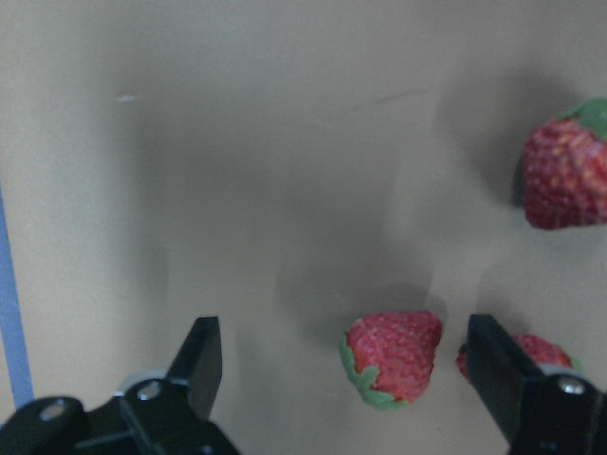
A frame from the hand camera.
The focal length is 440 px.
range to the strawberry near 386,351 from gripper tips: 0.026 m
